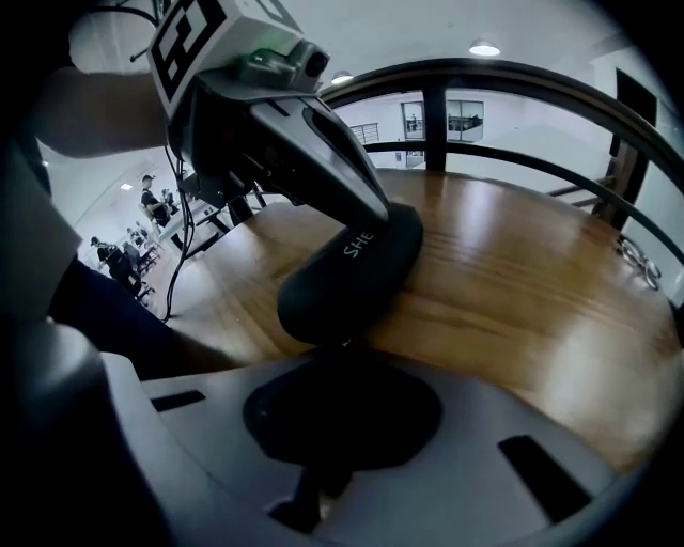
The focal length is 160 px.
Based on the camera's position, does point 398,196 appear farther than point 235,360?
Yes

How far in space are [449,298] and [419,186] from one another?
9.93 inches

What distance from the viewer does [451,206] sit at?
0.725 ft

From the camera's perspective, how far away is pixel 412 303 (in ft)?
0.44

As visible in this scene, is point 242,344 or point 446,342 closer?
point 446,342

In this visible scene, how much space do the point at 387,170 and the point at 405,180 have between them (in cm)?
10.0

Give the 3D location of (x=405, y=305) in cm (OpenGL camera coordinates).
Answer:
(5.0, -3.2, -13.4)

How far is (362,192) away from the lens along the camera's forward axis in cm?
9.2

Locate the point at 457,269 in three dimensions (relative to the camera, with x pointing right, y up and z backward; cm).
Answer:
(11.1, -0.1, -14.4)

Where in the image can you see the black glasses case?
[353,267]

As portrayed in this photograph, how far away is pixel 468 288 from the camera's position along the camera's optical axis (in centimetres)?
12.9

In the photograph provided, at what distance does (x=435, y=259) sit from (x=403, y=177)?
263mm

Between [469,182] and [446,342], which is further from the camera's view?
[469,182]

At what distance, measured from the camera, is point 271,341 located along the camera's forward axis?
14.0 cm

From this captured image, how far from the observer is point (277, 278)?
0.649 ft

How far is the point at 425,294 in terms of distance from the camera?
0.448 ft

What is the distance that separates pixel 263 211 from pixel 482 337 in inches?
19.12

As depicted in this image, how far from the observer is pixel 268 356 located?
13.0 cm
